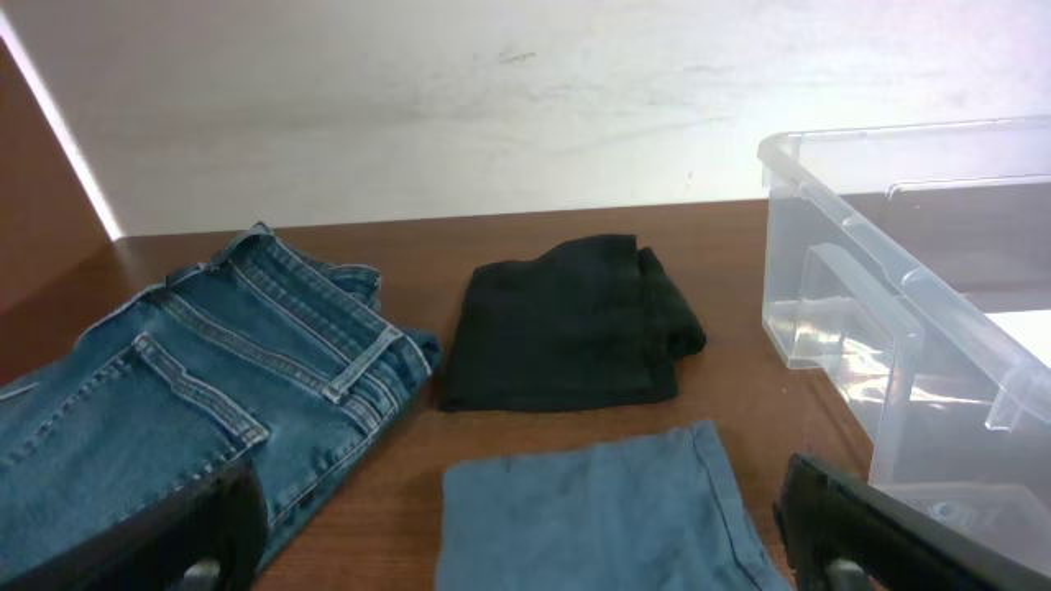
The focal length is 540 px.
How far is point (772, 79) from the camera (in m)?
0.542
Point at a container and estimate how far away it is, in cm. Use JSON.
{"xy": [907, 289], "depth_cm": 21.3}
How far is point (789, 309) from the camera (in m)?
0.382
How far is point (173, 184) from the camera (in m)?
0.632
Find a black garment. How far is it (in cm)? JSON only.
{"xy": [578, 329], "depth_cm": 39.5}
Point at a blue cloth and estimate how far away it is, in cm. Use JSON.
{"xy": [611, 516], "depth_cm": 23.6}
